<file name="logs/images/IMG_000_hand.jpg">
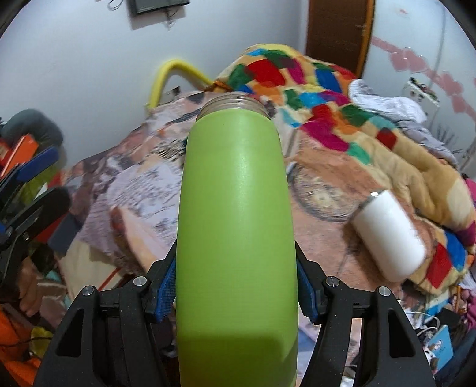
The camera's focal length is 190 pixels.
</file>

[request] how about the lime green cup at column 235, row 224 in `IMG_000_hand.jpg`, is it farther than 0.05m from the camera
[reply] Yes
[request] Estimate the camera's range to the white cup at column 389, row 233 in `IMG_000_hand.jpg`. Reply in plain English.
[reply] In camera coordinates, the white cup at column 389, row 233 in `IMG_000_hand.jpg` has a depth of 0.198m.
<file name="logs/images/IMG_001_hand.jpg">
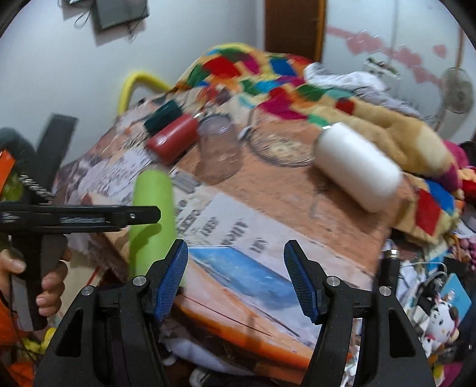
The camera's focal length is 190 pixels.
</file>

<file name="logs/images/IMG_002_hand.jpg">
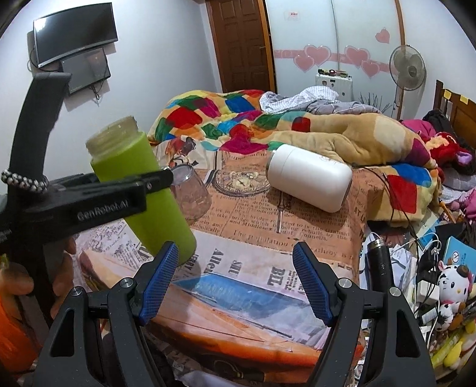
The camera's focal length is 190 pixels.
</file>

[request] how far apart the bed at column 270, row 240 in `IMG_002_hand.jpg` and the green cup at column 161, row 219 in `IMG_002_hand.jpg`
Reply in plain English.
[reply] The distance separating the bed at column 270, row 240 in `IMG_002_hand.jpg` and the green cup at column 161, row 219 in `IMG_002_hand.jpg` is roughly 0.175m.
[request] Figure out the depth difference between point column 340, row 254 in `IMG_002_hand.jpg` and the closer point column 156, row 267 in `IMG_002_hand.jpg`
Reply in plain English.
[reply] Behind point column 156, row 267 in `IMG_002_hand.jpg`, at a greater camera distance, sits point column 340, row 254 in `IMG_002_hand.jpg`, by 0.153m.
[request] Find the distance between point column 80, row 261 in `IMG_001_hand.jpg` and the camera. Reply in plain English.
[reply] The camera sees point column 80, row 261 in `IMG_001_hand.jpg` at a depth of 0.429m.
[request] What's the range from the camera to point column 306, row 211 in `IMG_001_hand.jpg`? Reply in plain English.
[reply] From where the picture was taken, point column 306, row 211 in `IMG_001_hand.jpg` is about 0.260m away.
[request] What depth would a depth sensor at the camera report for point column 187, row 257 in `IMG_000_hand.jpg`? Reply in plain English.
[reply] The camera sees point column 187, row 257 in `IMG_000_hand.jpg` at a depth of 0.079m.
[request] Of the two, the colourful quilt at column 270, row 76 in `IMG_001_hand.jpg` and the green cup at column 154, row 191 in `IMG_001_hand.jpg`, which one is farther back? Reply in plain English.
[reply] Of the colourful quilt at column 270, row 76 in `IMG_001_hand.jpg` and the green cup at column 154, row 191 in `IMG_001_hand.jpg`, the more remote from the camera is the colourful quilt.
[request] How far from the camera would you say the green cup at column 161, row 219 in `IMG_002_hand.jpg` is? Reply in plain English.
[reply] The distance between the lens and the green cup at column 161, row 219 in `IMG_002_hand.jpg` is 0.174m.
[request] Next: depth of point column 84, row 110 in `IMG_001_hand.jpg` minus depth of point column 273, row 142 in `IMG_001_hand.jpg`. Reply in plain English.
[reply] Taking point column 273, row 142 in `IMG_001_hand.jpg` as the reference, point column 84, row 110 in `IMG_001_hand.jpg` is farther away by 0.508m.
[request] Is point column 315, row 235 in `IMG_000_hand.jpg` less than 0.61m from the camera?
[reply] Yes
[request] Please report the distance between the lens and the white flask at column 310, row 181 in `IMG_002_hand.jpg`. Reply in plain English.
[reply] Measured from the camera, the white flask at column 310, row 181 in `IMG_002_hand.jpg` is 0.273m away.
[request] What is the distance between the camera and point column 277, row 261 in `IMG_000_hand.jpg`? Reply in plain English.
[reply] Point column 277, row 261 in `IMG_000_hand.jpg` is at a depth of 0.074m.
